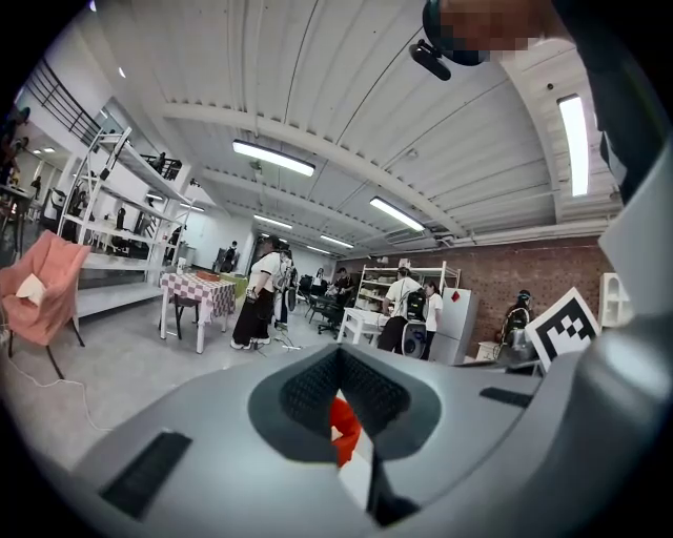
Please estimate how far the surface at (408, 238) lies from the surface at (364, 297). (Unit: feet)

The vector from the surface at (408, 238) to the surface at (364, 297) has a length of 7.4 feet.

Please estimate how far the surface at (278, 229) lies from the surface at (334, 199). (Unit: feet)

The vector from the surface at (278, 229) to the surface at (334, 199) has a length of 7.5 feet.

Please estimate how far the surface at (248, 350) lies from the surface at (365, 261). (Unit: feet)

The vector from the surface at (248, 350) to the surface at (365, 261) has a length of 13.6 feet.

